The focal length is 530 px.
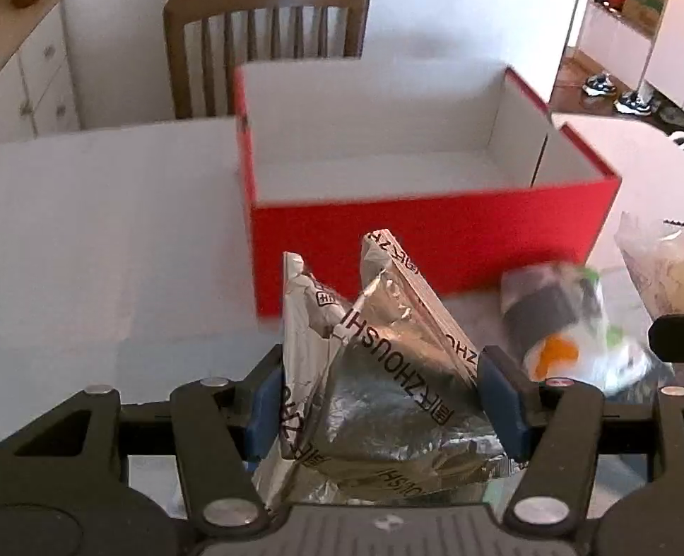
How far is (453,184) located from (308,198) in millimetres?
147

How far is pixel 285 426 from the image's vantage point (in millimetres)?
129

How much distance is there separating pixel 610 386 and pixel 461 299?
137 millimetres

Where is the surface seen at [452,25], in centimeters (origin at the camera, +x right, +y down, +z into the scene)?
(26.8, -62.2, 118.2)

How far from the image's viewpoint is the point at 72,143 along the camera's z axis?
20.93 inches

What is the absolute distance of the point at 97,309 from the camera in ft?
1.24

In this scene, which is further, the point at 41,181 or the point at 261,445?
the point at 41,181

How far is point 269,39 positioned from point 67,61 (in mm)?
466

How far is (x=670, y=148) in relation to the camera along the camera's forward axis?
0.62 m

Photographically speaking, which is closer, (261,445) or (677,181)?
(261,445)

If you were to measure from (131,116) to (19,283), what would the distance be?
0.91 metres

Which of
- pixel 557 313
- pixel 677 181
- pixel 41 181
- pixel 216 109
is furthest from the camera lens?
pixel 216 109

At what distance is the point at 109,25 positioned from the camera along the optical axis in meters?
1.00

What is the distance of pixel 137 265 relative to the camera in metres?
0.41

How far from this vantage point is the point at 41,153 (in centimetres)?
51.6

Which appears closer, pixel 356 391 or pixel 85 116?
pixel 356 391

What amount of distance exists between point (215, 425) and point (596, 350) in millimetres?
305

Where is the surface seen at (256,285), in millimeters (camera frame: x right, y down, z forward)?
(-58, 5, 355)

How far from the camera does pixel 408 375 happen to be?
5.12 inches

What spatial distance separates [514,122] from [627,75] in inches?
99.56

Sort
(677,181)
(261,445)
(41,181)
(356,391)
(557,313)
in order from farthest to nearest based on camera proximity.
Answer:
(677,181) > (41,181) > (557,313) > (356,391) > (261,445)

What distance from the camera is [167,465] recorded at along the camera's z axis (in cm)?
30.0

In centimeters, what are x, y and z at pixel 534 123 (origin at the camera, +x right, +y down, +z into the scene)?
(18.1, -14.5, 46.1)
